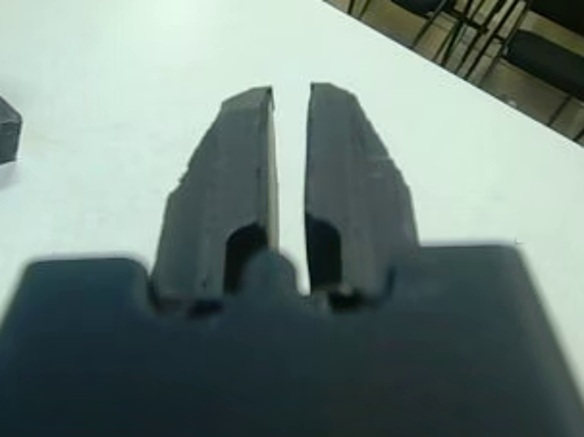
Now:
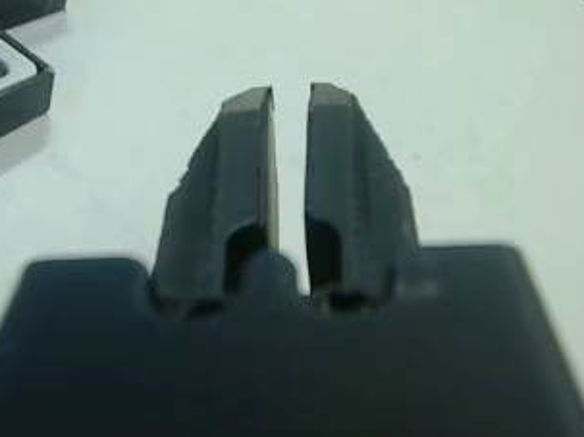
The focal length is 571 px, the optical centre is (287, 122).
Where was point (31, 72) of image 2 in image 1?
out of view
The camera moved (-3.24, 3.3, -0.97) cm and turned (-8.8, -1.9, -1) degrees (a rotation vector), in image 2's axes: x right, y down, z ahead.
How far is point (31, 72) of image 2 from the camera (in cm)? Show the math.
Same point in image 1: out of view, so can't triangulate
Estimated depth ≈ 19.7 cm
